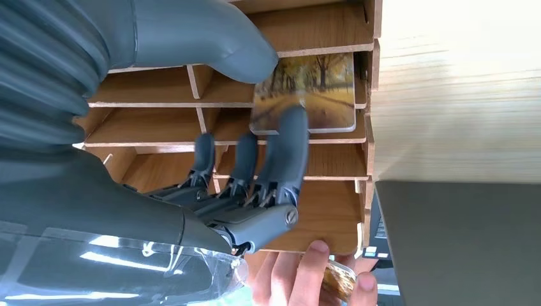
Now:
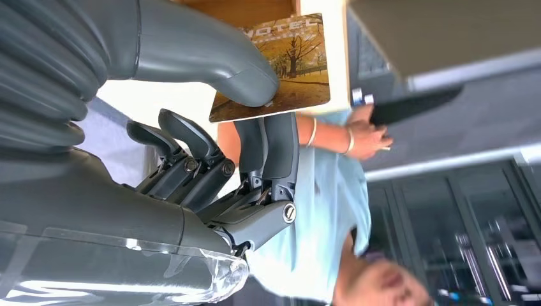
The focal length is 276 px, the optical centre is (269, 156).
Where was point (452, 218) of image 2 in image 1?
out of view
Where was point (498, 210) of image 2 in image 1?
out of view
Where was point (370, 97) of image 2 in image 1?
[384, 255]
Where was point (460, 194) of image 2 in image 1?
out of view
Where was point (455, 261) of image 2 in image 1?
out of view
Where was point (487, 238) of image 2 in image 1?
out of view
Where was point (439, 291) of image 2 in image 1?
out of view
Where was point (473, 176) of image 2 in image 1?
out of view
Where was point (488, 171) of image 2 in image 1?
out of view
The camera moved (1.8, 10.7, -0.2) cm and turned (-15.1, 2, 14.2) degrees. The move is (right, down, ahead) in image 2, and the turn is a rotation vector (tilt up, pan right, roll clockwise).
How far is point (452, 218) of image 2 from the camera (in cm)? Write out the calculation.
In image 1: out of view, so can't triangulate
Depth ≈ 325.0 cm
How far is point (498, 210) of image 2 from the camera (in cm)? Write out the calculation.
In image 1: out of view, so can't triangulate
Depth ≈ 313.9 cm
